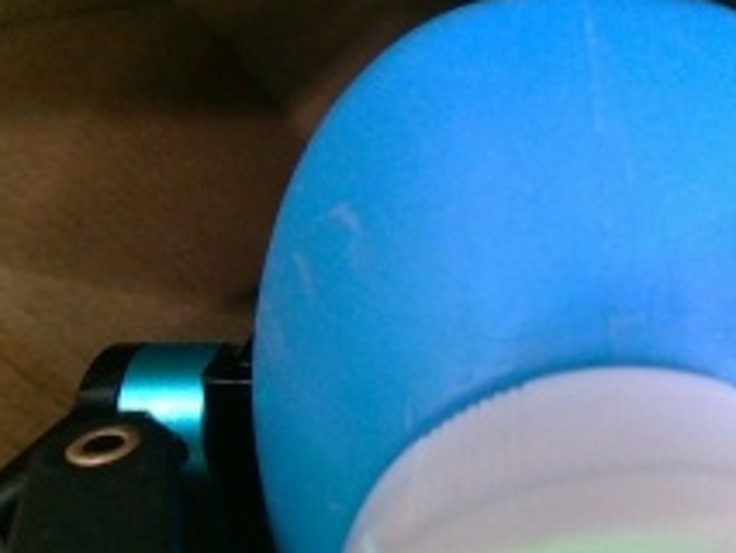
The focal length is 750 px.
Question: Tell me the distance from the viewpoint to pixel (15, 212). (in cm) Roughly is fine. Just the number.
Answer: 11

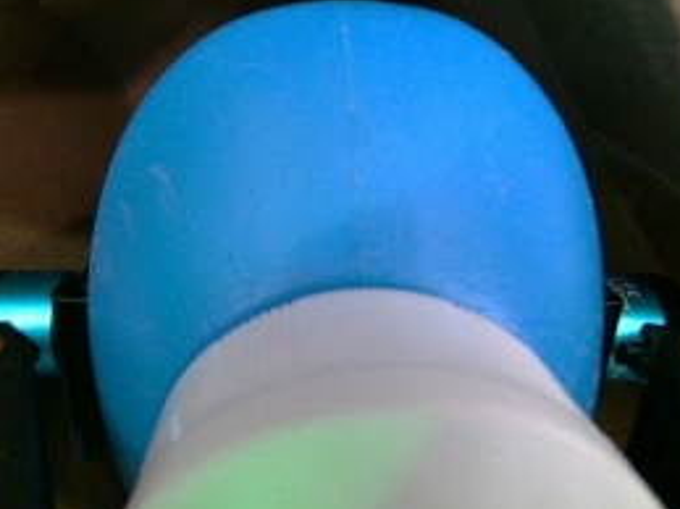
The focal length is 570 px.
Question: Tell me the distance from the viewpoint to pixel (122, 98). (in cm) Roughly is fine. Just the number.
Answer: 21

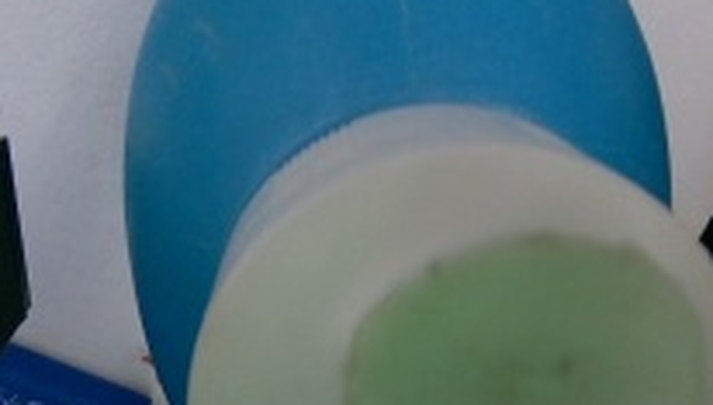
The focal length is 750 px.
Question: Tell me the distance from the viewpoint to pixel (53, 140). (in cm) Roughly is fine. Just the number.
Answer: 23

